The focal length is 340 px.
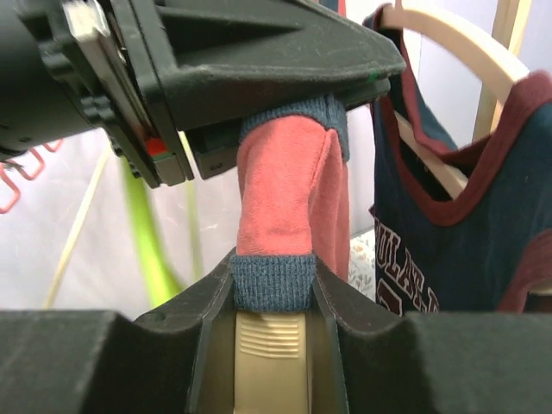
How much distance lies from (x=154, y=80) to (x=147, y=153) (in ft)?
0.116

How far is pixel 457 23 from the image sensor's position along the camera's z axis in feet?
0.656

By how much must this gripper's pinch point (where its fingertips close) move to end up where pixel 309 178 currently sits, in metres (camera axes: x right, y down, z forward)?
(0.012, -0.029, -0.044)

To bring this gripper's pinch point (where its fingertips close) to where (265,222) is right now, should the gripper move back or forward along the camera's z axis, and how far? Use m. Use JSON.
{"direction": "back", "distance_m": 0.047}

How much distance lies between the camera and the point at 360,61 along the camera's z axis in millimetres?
106

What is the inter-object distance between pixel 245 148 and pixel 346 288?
0.054m

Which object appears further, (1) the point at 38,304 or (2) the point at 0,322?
(1) the point at 38,304

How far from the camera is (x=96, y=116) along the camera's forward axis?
85mm

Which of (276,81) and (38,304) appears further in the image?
(38,304)

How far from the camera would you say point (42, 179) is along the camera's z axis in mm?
493

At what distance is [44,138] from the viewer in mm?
110

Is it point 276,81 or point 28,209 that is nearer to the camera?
point 276,81

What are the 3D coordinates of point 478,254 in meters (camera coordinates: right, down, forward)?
(0.137, 0.029, 0.229)

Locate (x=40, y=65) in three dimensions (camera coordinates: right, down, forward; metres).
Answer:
(-0.062, -0.038, 0.088)

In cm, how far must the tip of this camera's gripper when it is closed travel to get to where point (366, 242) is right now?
62.9

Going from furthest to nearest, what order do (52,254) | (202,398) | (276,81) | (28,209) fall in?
(52,254) → (28,209) → (276,81) → (202,398)

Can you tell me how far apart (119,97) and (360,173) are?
671mm

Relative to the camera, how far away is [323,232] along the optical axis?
122 mm

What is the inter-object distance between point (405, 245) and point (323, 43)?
11.12 inches

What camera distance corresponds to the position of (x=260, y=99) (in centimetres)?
9.7

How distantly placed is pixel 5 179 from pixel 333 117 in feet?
1.757

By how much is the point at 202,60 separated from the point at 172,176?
0.044 meters

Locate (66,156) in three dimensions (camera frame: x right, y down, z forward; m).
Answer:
(-0.305, -0.079, 0.489)

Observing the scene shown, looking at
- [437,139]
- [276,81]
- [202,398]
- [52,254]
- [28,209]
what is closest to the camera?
[202,398]

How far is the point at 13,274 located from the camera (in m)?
0.551

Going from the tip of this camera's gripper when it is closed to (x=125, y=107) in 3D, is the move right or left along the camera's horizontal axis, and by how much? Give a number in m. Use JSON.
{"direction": "left", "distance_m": 0.038}

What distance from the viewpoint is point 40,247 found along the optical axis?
54.5 centimetres
